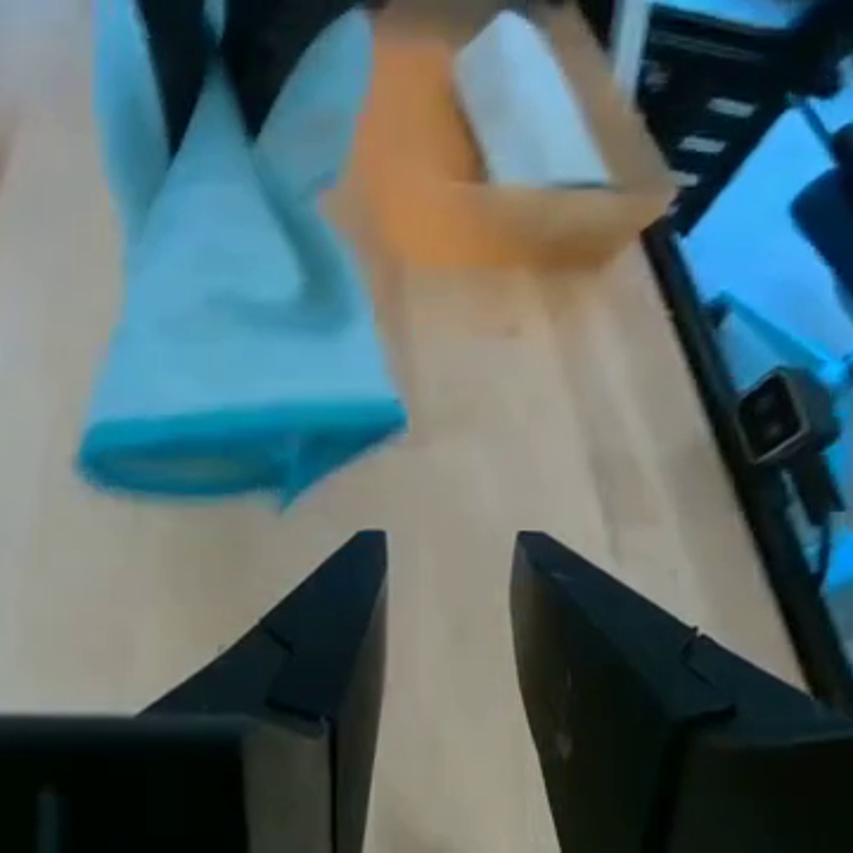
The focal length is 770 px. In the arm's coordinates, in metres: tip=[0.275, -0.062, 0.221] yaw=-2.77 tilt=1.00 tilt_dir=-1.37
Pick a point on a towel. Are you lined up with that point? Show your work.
Towel: at (231, 309)
Going straight down, the gripper lands at: (258, 828)
Gap right in the image: about -0.037 m
Gap up in the image: about 0.099 m
Image right, in the arm's axes = (cos(yaw), sin(yaw)) = (cos(-2.77), sin(-2.77)) = (-0.932, -0.363)
Image up, in the arm's axes = (-sin(yaw), cos(yaw)) = (0.363, -0.932)
Move = gap right * image right + gap up * image up = -0.037 * (-0.932, -0.363) + 0.099 * (0.363, -0.932) = (0.070, -0.079) m
New position = tip + move = (0.275, -0.062) + (0.070, -0.079) = (0.345, -0.141) m
Distance to move = sqrt(0.070^2 + (-0.079)^2) = 0.106 m
Lined up (within 0.02 m)? 0.106 >= 0.02, so no
